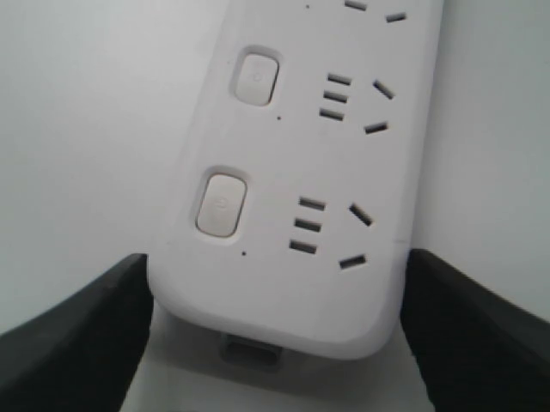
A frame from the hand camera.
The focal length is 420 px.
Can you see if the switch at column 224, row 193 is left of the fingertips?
yep

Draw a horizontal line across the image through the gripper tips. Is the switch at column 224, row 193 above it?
yep

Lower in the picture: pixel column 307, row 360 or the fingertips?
pixel column 307, row 360

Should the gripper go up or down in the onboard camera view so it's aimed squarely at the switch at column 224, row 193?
up

